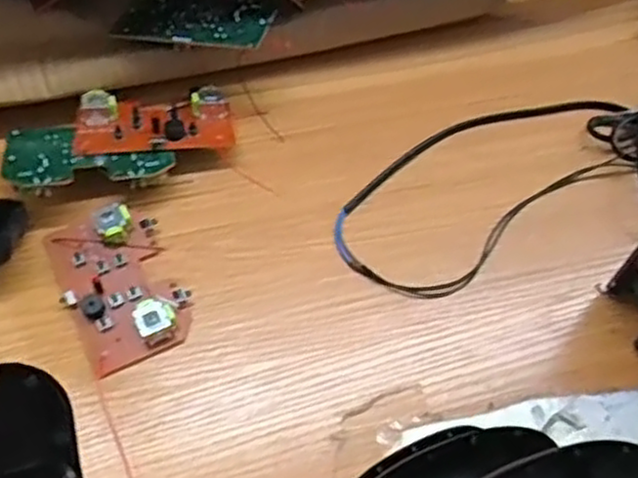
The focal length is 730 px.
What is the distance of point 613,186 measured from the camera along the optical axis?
17.46 inches

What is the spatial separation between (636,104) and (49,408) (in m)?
0.45

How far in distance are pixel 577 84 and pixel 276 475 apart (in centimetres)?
34.5

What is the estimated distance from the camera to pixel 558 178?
1.434ft

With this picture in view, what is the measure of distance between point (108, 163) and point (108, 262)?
57 mm

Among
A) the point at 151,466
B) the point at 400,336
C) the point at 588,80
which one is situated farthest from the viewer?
the point at 588,80

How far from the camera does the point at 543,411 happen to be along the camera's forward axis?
0.37 meters

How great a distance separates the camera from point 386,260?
0.41 meters

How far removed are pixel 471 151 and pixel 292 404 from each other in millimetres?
190

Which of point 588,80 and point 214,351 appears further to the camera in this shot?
point 588,80

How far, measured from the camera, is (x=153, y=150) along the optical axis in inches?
16.61

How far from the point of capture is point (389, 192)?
0.43 metres

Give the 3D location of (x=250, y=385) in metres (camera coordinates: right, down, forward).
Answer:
(-0.035, 0.076, 0.377)

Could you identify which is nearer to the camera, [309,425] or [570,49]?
[309,425]

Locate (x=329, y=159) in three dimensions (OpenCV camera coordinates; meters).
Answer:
(0.007, -0.050, 0.455)

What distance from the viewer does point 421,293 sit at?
40.6 centimetres

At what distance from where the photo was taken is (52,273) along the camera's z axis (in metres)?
0.41

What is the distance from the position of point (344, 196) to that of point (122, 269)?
13.3 centimetres

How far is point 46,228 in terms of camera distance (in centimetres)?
41.8

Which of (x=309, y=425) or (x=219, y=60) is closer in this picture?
(x=309, y=425)

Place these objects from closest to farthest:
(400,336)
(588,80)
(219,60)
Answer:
1. (400,336)
2. (219,60)
3. (588,80)

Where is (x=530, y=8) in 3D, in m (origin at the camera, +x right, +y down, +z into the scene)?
(0.159, -0.175, 0.545)

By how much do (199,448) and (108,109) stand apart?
0.21m
